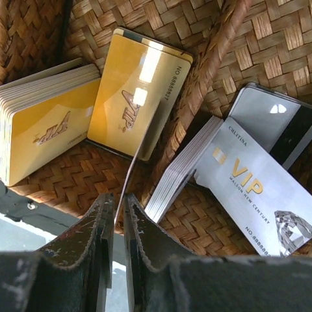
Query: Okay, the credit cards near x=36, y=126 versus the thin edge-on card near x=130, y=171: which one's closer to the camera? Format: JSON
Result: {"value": "credit cards"}
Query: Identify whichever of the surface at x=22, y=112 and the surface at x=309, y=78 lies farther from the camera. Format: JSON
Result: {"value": "surface at x=309, y=78"}
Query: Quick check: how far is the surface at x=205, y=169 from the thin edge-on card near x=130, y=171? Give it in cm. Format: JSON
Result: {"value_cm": 5.8}
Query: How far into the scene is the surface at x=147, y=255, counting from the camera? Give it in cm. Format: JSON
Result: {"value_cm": 6.9}
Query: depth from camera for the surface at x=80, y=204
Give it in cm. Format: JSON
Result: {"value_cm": 18.0}
